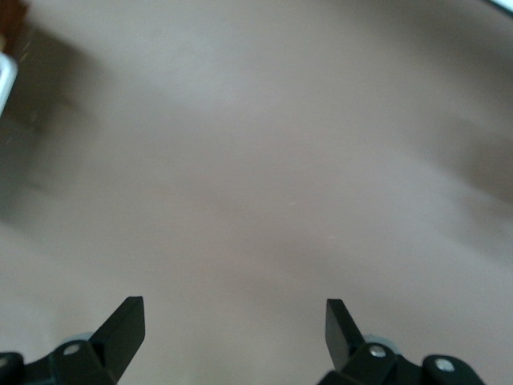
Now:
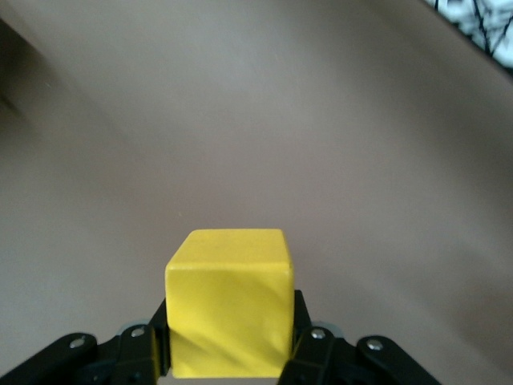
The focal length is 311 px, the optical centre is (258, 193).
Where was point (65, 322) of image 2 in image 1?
[161, 270]
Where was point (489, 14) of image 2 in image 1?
out of view
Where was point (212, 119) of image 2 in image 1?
[252, 68]
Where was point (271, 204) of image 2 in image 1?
[312, 124]
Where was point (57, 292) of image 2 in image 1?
[149, 247]
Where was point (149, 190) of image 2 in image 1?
[212, 138]
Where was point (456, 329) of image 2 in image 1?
[466, 180]
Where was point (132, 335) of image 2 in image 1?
on the gripper
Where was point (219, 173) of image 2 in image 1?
[266, 110]
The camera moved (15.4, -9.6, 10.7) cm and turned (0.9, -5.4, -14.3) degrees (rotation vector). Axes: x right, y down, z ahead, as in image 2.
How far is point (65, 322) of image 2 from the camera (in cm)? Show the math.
Match in image 1: (161, 270)
Lens distortion: small
With the camera's turn undone = (161, 270) rotated by (-0.9, 5.4, 14.3) degrees = (176, 251)
Shift in x = 176 - 65 = 111 px
Pixels from centre = 176 - 258 = -82 px
Depth = (focal length · move right - pixels from centre · move ahead) / shift = (311 · 15.4 - (-82) · 10.7) / 111 = (4789.4 - (-877.4)) / 111 = 5666.8 / 111 = 51.1 cm
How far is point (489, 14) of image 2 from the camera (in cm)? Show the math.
Match in image 1: out of view, so can't triangulate
Estimated depth ≈ 36.2 cm
